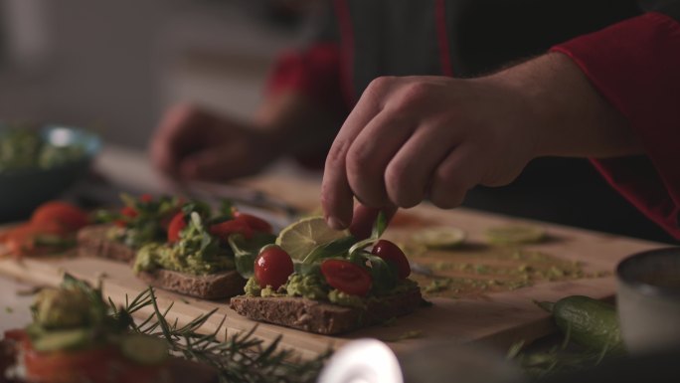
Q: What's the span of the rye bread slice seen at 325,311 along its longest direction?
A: approximately 10.4 centimetres
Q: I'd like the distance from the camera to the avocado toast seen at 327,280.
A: approximately 82.4 centimetres
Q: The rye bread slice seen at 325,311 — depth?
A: approximately 81.6 centimetres
